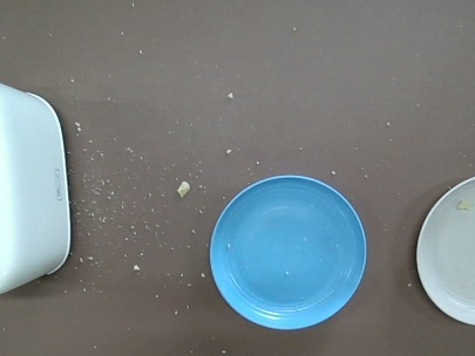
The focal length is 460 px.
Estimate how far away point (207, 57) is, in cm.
56.2
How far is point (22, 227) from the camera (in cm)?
45.4
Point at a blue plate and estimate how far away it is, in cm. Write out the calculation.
Position in the image: (289, 239)
Edges: (210, 252), (365, 252)
Size in the image = 365 − 210 = 155 px
Actual size ≈ 19.4 cm
Distance from the camera = focal length × actual size ÷ size in the image = 460 × 19.4 ÷ 155 = 57.6 cm
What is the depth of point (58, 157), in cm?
54.5
